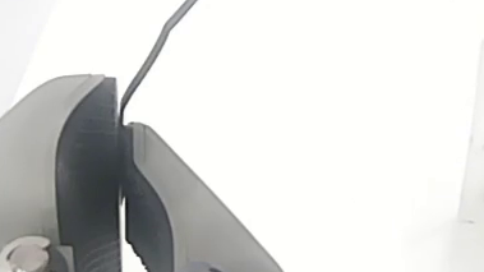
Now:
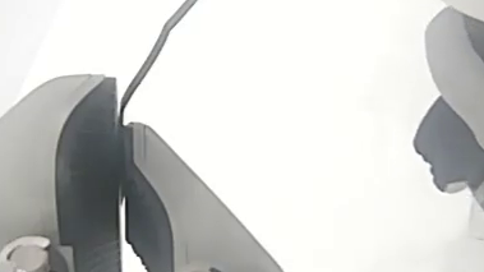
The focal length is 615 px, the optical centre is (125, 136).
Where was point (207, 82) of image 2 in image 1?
[203, 76]
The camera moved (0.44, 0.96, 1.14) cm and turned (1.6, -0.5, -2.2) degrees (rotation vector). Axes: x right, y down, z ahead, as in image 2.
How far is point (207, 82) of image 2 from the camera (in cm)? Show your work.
In image 1: (203, 76)
Lens distortion: small
Corrected for the turn = (203, 76) rotated by (-1.6, 0.5, 2.2) degrees = (210, 96)
Disparity in y = 96 - 82 = 14 px
Pixels from centre = 96 - 136 = -40 px
Depth = (focal length * move down - pixels from centre * move ahead) / disparity = (615 * 0.96 - (-40) * 1.14) / 14 = (590.4 - (-45.6)) / 14 = 636 / 14 = 45.4 cm
